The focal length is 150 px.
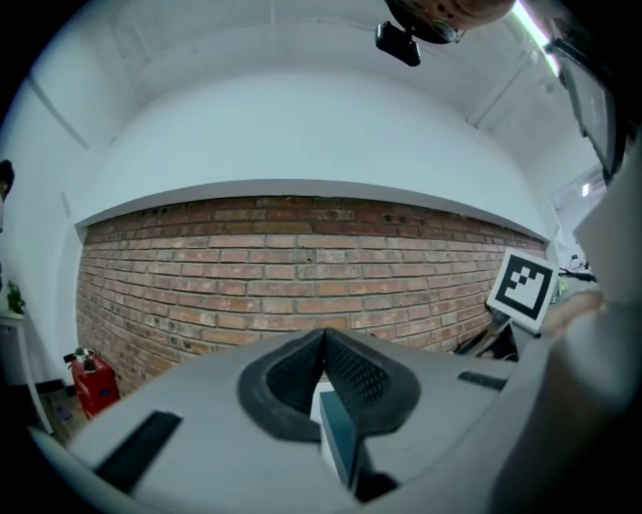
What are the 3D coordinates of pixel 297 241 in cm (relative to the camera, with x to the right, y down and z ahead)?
(-9.0, -5.3, 55.4)

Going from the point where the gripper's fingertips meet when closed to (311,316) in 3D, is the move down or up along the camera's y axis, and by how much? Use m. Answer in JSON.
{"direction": "down", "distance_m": 0.154}

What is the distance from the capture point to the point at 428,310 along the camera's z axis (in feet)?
1.760

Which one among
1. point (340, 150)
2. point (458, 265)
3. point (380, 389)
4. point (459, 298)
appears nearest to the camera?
point (380, 389)

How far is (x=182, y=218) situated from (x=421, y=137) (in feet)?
4.301

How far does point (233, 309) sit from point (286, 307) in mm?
191

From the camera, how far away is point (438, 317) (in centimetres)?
53.2

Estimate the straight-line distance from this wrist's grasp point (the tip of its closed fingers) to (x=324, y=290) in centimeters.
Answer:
41.5

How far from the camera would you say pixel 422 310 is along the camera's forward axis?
1.751 ft

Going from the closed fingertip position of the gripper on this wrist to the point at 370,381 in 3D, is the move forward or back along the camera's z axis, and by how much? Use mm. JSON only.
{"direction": "back", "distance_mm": 49}

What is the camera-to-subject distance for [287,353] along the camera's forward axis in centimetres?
7.1

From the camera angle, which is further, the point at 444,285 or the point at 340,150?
the point at 444,285

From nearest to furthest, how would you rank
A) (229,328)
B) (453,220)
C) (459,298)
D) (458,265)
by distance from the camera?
(229,328) < (459,298) < (458,265) < (453,220)

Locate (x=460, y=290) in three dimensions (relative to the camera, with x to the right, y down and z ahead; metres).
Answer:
(0.680, 0.170, 0.575)

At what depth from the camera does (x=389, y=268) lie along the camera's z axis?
56.5cm

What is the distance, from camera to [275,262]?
0.528 meters

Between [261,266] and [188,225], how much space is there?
40.4cm

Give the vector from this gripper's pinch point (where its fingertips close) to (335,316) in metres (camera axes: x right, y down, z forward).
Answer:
(0.040, 0.157, 0.390)

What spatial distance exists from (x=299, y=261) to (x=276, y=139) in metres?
0.499

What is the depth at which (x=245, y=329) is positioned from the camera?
458 millimetres

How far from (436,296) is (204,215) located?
1067 mm

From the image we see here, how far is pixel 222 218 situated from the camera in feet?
1.801

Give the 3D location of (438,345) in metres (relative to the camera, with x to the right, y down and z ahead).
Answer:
(0.507, 0.391, 0.500)

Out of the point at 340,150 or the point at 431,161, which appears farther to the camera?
the point at 431,161

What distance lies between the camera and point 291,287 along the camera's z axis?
0.511 metres

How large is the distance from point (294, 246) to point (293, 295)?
0.177m
